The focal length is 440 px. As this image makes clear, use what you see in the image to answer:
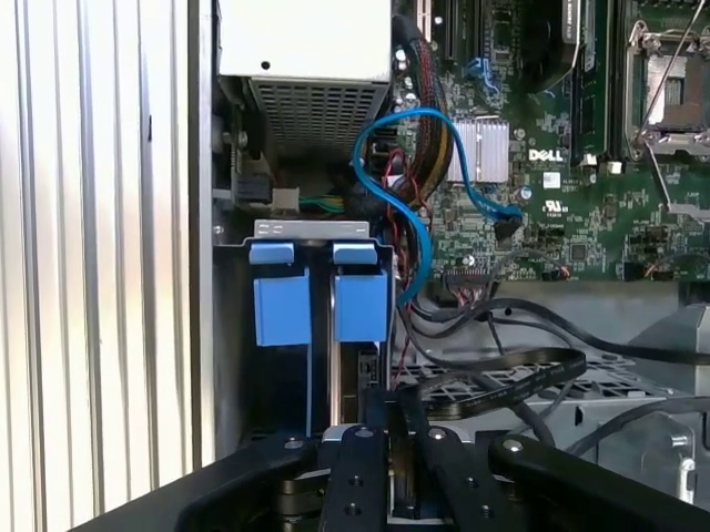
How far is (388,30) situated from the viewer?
16.1 centimetres

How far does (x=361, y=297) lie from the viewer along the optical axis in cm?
17.1

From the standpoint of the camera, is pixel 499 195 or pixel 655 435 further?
pixel 499 195

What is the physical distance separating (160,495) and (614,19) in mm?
396

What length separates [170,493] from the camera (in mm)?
82

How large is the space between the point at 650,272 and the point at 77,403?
1.408 ft

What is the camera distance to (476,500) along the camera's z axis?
3.05 inches

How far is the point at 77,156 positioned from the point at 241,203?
19.1 centimetres

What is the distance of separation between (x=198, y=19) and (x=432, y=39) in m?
0.202

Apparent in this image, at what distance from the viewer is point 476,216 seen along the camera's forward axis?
0.315m

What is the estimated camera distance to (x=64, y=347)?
300 millimetres

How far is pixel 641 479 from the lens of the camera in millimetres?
213

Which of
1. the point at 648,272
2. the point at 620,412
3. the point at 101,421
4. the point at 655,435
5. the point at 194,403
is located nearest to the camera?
the point at 194,403

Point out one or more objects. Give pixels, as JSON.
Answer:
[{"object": "blue cable", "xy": [424, 246]}]

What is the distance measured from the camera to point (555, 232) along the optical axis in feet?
1.042

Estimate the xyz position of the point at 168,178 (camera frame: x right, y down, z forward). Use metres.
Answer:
(-0.131, -0.066, 0.308)

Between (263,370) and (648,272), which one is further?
(648,272)

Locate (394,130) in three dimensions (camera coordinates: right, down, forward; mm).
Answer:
(27, -95, 293)
